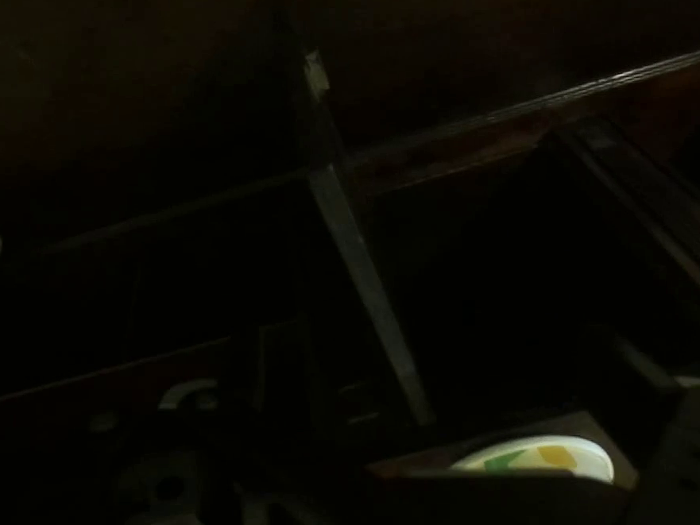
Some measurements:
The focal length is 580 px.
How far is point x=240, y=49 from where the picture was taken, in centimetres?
37.8 centimetres
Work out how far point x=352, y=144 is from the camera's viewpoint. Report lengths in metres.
0.434 metres
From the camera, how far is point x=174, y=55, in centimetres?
37.4 centimetres
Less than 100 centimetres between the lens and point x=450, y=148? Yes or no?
yes
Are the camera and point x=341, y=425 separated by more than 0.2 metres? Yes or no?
yes
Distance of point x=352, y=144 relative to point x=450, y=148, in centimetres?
7.3 centimetres
